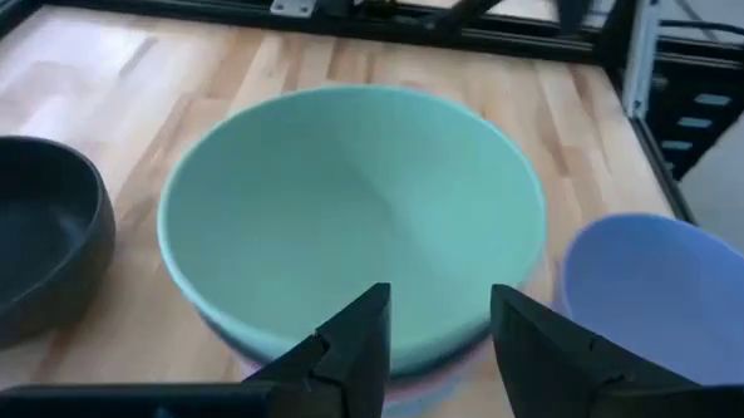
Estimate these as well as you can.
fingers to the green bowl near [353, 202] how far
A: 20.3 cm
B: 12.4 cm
B: 12.4 cm
